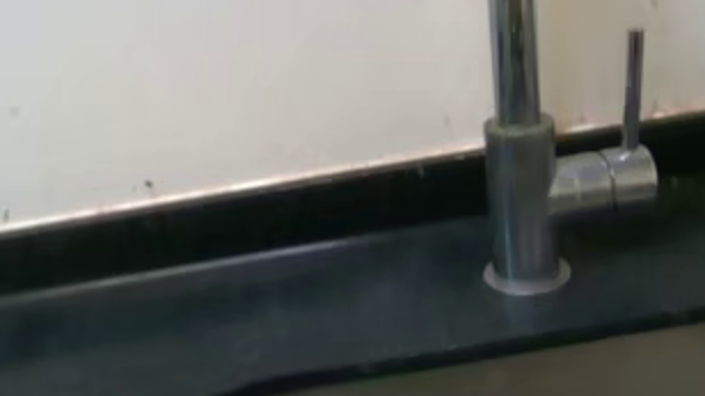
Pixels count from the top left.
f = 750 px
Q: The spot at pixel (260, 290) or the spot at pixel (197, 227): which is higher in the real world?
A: The spot at pixel (197, 227) is higher.
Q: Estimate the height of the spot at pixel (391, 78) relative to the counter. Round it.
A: Its height is 11 centimeters.
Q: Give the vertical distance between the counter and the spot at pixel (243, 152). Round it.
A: Its height is 7 centimeters.
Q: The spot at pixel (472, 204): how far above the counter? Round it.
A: It's 2 centimeters up.
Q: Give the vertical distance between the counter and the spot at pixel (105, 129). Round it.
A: It's 10 centimeters up.
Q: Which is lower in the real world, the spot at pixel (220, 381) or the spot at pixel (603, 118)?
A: The spot at pixel (220, 381) is lower.
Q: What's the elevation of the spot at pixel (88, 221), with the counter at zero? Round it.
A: Its height is 5 centimeters.
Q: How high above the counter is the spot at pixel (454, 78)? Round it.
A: It's 10 centimeters up.
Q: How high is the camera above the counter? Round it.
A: The camera is at 25 centimeters.
